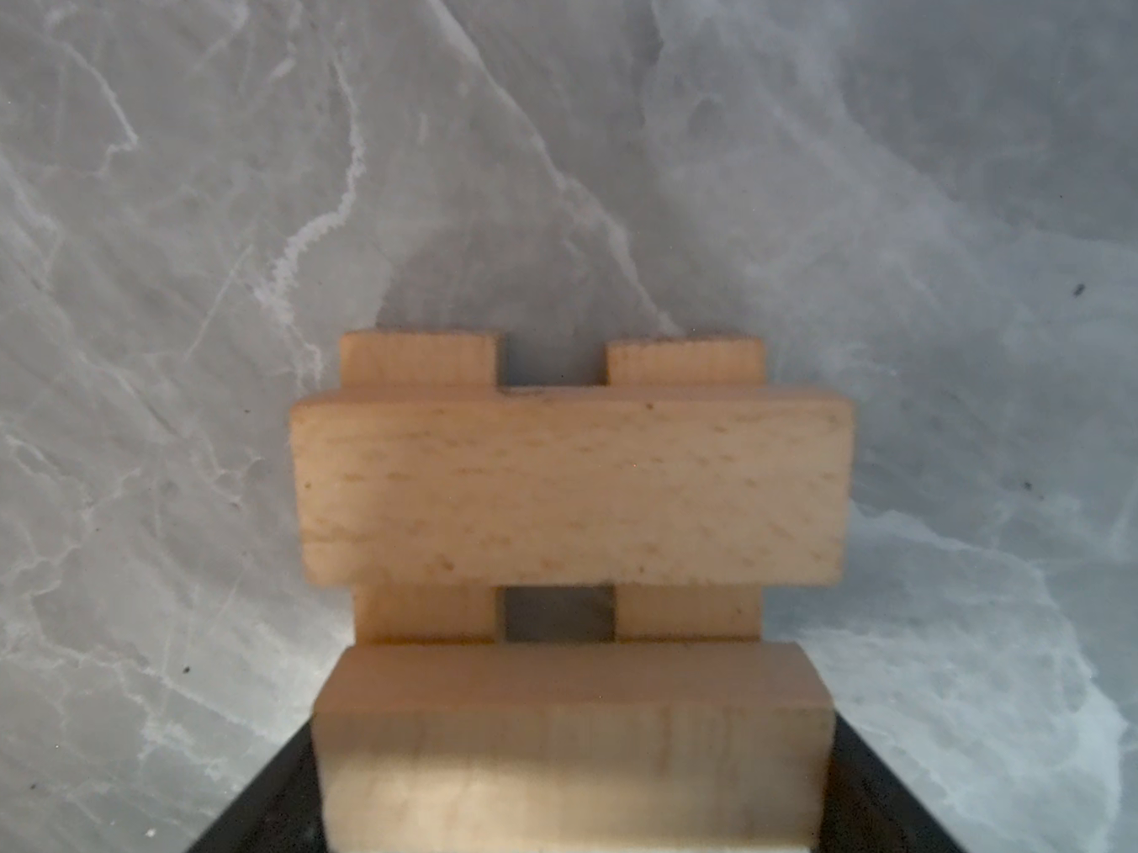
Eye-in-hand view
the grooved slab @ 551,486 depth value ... 7.7 cm
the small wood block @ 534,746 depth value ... 8.1 cm
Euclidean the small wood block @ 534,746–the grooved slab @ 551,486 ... 3.6 cm
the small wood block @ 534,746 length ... 7.5 cm
